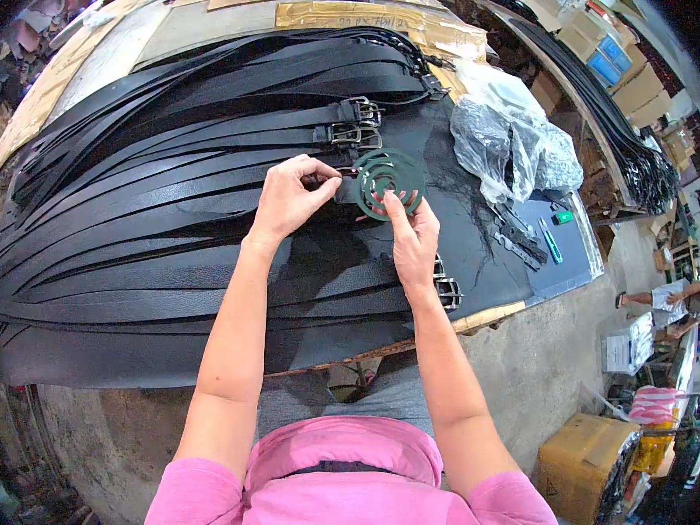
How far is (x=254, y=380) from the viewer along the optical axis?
11.22 inches

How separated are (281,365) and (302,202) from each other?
0.213m

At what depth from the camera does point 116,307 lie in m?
0.299

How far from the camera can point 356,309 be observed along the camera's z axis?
1.166 ft

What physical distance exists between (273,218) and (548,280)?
506 millimetres

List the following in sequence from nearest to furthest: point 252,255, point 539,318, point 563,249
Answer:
1. point 252,255
2. point 563,249
3. point 539,318

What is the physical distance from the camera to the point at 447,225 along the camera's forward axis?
16.55 inches

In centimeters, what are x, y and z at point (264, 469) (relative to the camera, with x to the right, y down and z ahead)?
(-11.6, 28.6, 27.7)

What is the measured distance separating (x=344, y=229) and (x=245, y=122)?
9.82 inches

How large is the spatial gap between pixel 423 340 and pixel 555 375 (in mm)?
1575

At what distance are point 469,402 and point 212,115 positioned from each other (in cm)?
58.9

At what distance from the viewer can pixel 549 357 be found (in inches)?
46.92

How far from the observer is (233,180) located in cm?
37.9

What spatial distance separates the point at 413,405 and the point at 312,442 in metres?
0.194

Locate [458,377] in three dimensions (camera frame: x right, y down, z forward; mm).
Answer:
(138, 142, 298)

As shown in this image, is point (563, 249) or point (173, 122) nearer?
point (173, 122)

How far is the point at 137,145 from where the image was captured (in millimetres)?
340

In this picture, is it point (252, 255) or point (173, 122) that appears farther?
point (173, 122)

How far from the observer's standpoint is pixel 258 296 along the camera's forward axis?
0.934 feet

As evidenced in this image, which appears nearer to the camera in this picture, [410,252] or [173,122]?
[410,252]

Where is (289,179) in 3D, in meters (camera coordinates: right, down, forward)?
(-0.066, -0.092, 0.282)

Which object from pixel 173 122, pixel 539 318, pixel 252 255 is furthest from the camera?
pixel 539 318

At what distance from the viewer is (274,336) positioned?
0.338m
